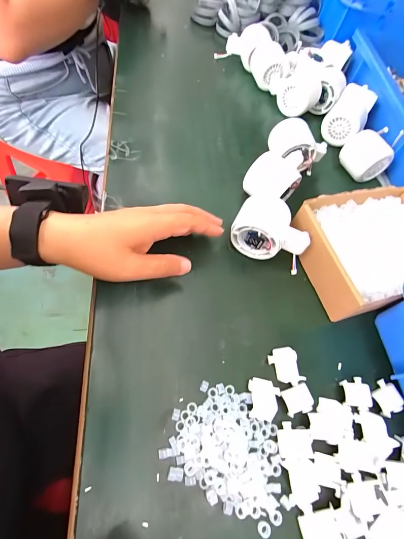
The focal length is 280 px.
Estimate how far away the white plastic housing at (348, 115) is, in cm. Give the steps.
Opposite edges: (368, 88), (328, 144)
Actual span ≈ 11.4 cm
Span in the image = √((368 - 328)² + (144 - 88)²) = 69 px
Depth = focal length · actual span / span in the image = 280 · 11.4 / 69 = 46.3 cm
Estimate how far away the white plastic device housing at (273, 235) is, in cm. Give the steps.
Opposite edges: (237, 213), (305, 250)
Actual span ≈ 8.9 cm
Span in the image = √((305 - 237)² + (250 - 213)²) = 77 px
Depth = focal length · actual span / span in the image = 280 · 8.9 / 77 = 32.4 cm
